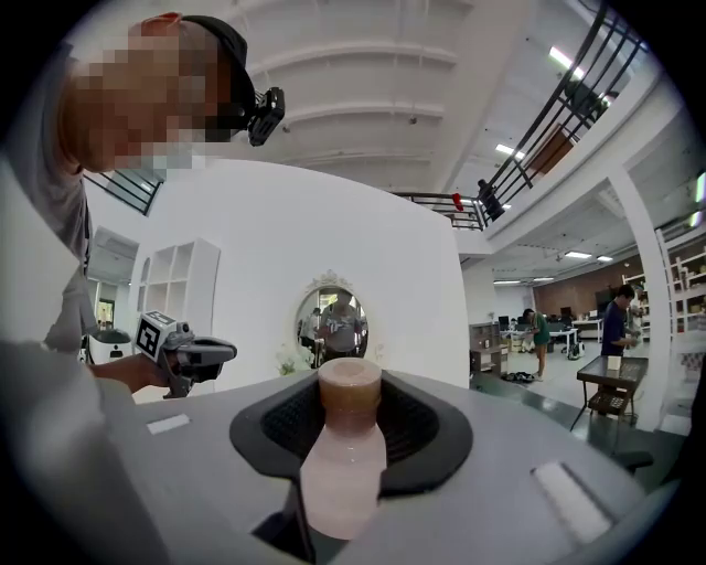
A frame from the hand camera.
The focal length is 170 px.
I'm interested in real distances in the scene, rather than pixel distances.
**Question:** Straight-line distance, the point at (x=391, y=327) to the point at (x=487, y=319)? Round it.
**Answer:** 4.5 meters

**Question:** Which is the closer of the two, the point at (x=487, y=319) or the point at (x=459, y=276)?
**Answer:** the point at (x=459, y=276)

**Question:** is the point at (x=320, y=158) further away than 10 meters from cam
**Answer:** no

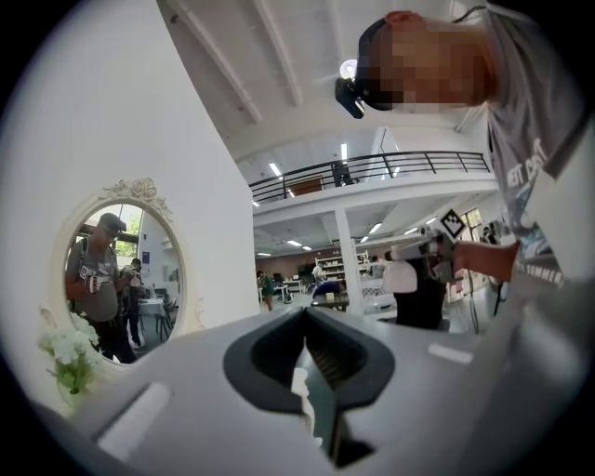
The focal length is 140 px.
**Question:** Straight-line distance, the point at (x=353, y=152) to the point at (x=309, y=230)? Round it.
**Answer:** 3.6 meters

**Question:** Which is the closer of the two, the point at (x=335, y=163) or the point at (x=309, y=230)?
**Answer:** the point at (x=335, y=163)

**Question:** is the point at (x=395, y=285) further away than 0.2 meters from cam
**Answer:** yes

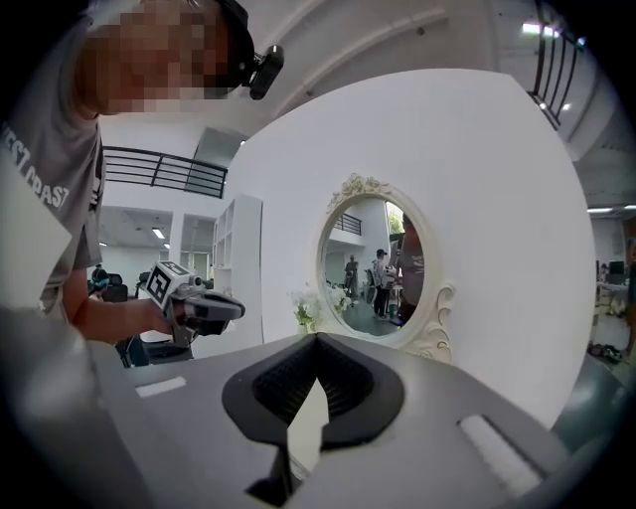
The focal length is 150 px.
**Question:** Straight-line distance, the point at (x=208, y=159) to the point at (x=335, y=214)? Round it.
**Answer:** 5.3 meters

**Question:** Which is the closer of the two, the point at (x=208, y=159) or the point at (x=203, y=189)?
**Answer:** the point at (x=203, y=189)

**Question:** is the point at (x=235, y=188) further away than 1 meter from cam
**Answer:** yes

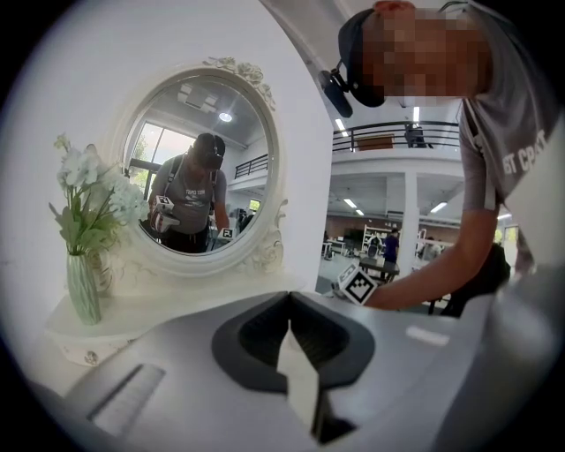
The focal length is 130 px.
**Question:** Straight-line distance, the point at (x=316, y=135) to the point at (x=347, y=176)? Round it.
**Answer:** 2.6 meters

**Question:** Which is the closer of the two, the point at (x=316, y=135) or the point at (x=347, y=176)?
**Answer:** the point at (x=316, y=135)

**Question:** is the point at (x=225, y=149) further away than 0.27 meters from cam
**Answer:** yes

